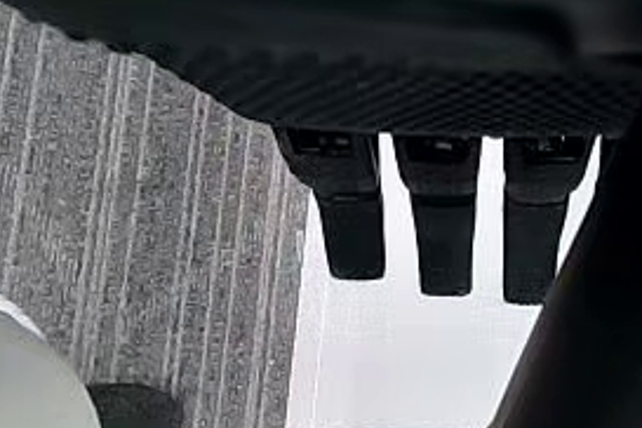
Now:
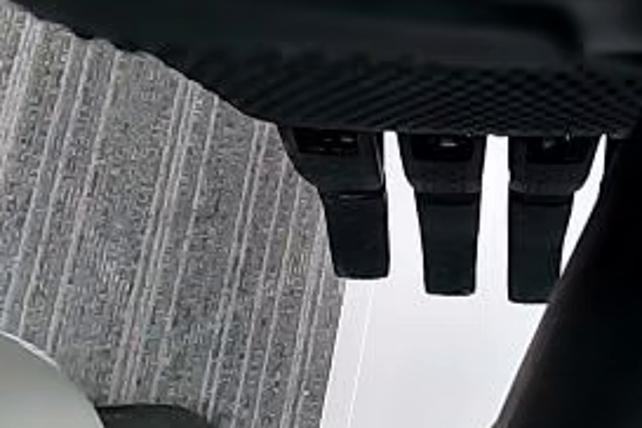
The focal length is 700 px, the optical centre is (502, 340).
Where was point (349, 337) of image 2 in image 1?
[310, 303]
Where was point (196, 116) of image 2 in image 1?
[132, 83]
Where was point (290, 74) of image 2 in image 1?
on the gripper
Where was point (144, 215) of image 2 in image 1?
[87, 189]
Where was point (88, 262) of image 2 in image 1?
[32, 241]
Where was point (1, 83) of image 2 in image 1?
out of view
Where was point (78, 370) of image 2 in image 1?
hidden
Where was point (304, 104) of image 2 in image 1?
on the gripper
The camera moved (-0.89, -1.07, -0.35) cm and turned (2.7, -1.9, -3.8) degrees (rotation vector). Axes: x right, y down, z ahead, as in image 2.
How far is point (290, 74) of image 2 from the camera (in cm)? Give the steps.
In image 1: it moves with the camera, so can't triangulate
Depth ≈ 7.4 cm
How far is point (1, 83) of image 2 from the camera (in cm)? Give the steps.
In image 1: out of view, so can't triangulate
Depth ≈ 53.2 cm
